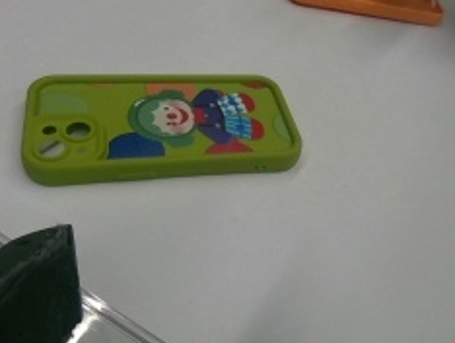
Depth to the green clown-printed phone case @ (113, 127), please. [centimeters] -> 22.9 cm
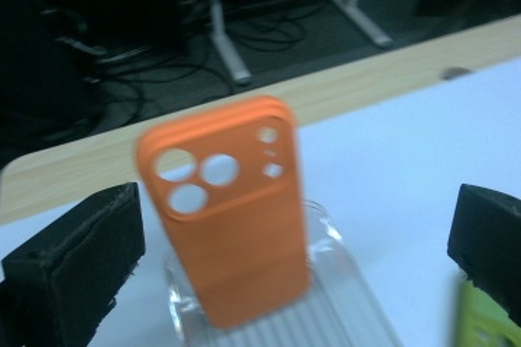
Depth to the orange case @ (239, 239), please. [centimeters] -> 17.3 cm
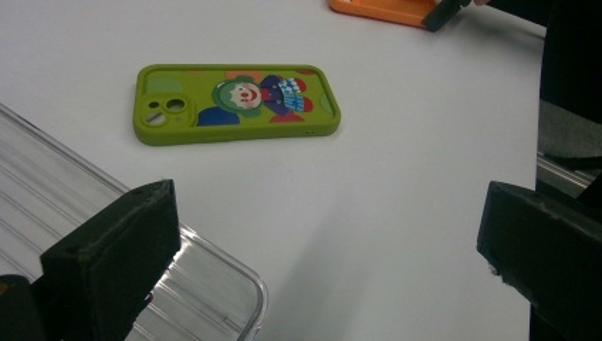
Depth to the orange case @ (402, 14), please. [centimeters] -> 37.7 cm
